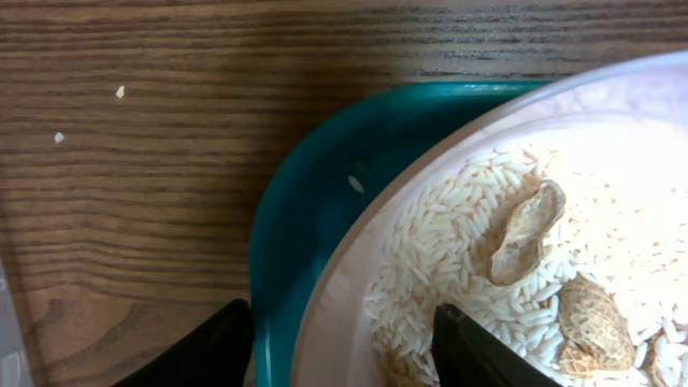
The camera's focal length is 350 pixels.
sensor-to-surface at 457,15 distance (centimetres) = 9.2
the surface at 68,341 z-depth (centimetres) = 12.7
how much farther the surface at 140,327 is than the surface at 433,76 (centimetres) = 2.7
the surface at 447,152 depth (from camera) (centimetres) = 8.3
